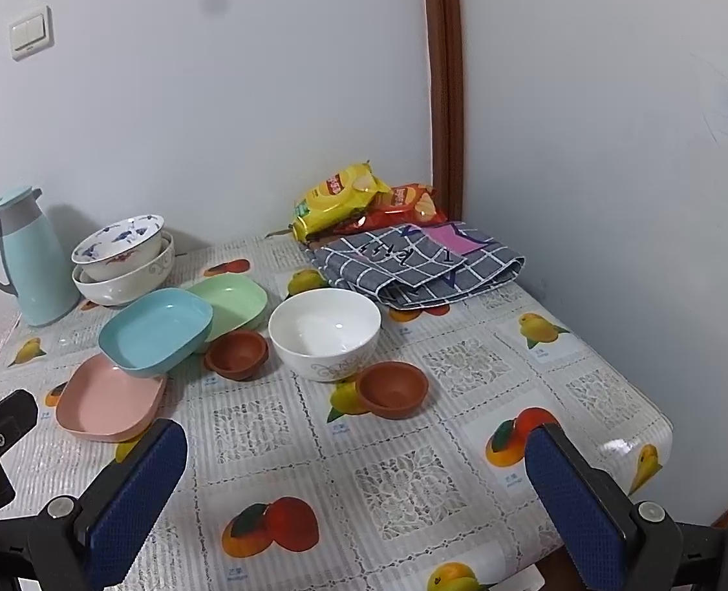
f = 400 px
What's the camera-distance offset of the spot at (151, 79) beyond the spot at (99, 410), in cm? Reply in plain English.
Just about 18.4 centimeters.
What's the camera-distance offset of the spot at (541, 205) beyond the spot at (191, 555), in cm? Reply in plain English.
Just about 37.7 centimeters.
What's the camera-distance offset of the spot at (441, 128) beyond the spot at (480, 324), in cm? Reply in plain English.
Just about 30.2 centimeters.
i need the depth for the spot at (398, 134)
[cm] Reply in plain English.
80.7 centimeters, roughly.
